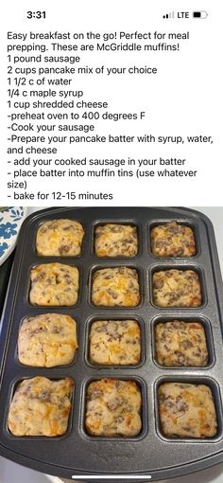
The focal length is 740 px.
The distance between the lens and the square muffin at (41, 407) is seventy-three centimetres.
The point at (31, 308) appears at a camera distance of eighty-two centimetres.
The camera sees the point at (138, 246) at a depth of eighty-eight centimetres.
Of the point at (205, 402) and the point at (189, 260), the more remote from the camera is the point at (189, 260).
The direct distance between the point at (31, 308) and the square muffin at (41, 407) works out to thirteen centimetres.
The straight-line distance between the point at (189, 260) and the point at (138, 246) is seven centimetres.
